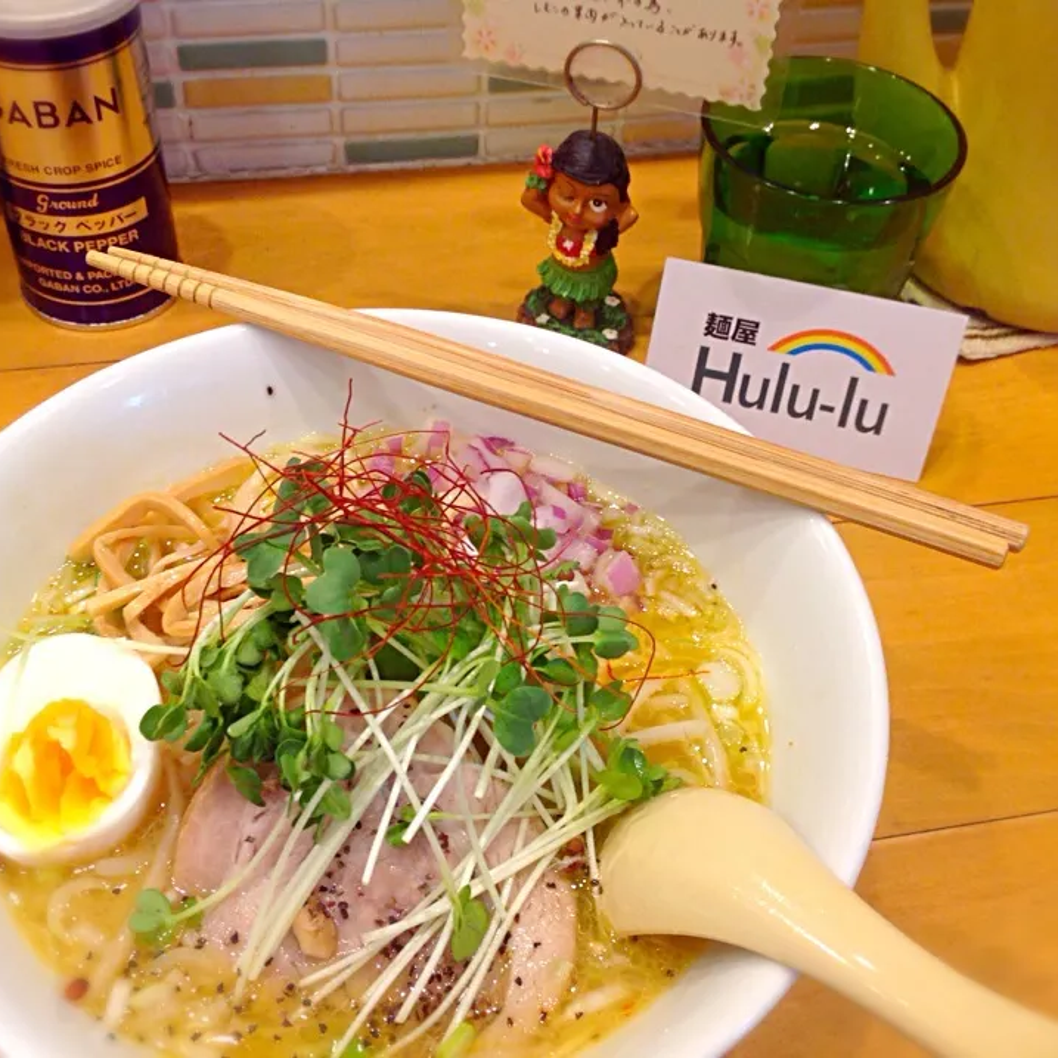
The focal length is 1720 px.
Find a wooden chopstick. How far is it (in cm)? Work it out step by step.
Location: (589, 410)
Endpoints: (95, 256), (1017, 543)
Size in pixels = sqrt((1017 - 95)^2 + (543 - 256)^2) = 966 px
Physical size ≈ 23.5 cm
Depth = focal length * physical size / size in pixels = 1720 * 23.5 / 966 = 41.8 cm
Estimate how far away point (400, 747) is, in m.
0.388
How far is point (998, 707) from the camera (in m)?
0.464
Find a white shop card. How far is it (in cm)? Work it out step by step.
Location: (810, 362)
Endpoints: (657, 312), (940, 403)
Size in pixels = sqrt((940 - 657)^2 + (403 - 312)^2) = 297 px
Physical size ≈ 8.1 cm
Depth = focal length * physical size / size in pixels = 1720 * 8.1 / 297 = 46.9 cm
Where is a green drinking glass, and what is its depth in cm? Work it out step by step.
Location: (827, 174)
Endpoints: (700, 210), (962, 139)
Size in pixels = sqrt((962 - 700)^2 + (210 - 139)^2) = 271 px
Physical size ≈ 7.7 cm
Depth = focal length * physical size / size in pixels = 1720 * 7.7 / 271 = 48.9 cm
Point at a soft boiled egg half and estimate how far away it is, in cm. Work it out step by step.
Location: (62, 751)
Endpoints: (21, 861), (101, 636)
Size in pixels = sqrt((101 - 21)^2 + (861 - 636)^2) = 239 px
Physical size ≈ 5.4 cm
Depth = focal length * physical size / size in pixels = 1720 * 5.4 / 239 = 38.9 cm
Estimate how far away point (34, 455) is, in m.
0.415
